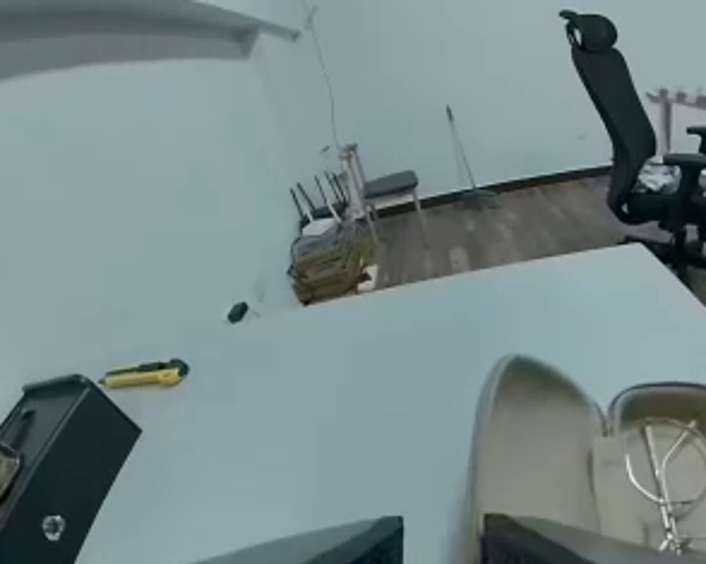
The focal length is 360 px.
### What's the depth to the spot at pixel [366, 224]? Measure in meters. Number only.
2.19

### How far away from the viewer does the lid @ [529, 454] sit? Measure in meters. Number only.
0.12

### What's the depth to the spot at pixel [539, 56]? Measure in meters. Number only.
2.13

